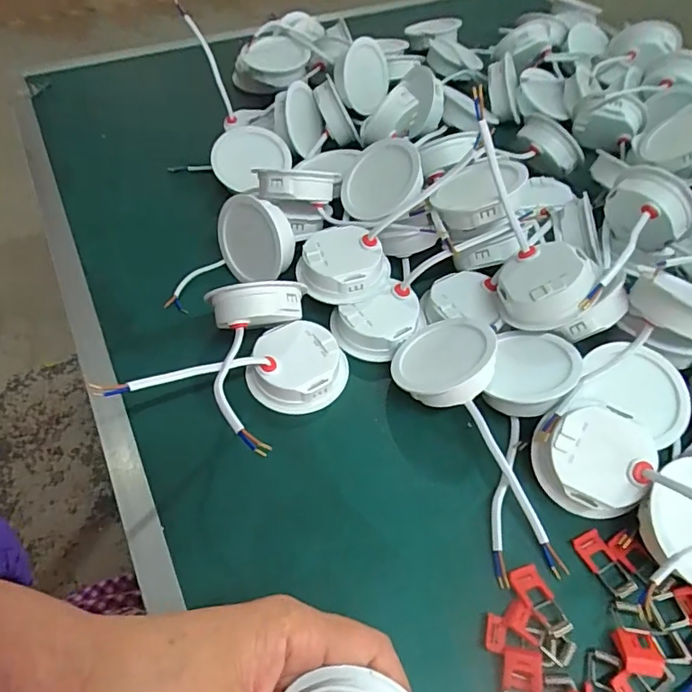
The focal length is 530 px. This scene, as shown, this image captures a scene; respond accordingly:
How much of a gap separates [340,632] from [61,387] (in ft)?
4.141

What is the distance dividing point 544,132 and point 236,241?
304 millimetres

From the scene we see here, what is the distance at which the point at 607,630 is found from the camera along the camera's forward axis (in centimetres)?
28.4

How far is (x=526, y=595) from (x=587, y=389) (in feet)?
0.431

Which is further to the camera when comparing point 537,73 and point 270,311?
point 537,73

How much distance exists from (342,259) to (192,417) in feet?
0.514

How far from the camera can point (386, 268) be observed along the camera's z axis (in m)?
0.408

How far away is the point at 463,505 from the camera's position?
12.75 inches

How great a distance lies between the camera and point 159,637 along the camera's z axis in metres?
0.193

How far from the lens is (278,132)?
0.498m

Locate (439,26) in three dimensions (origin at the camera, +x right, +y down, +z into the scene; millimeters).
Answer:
(111, -380, 626)

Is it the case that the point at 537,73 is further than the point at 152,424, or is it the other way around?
the point at 537,73

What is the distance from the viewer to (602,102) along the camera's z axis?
0.502 meters

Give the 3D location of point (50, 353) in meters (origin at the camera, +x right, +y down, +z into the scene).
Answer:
(-0.734, 0.019, 1.304)

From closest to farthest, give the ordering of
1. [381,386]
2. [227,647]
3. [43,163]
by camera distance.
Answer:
[227,647], [381,386], [43,163]

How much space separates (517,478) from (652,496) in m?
0.076

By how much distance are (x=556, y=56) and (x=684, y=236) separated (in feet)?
1.032

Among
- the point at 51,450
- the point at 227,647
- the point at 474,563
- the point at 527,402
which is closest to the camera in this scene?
the point at 227,647

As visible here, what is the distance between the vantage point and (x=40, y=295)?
1.363 meters

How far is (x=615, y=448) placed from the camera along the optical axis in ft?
1.022

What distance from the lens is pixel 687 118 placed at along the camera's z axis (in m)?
0.461

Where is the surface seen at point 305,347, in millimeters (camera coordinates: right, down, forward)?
(-28, 1, 371)
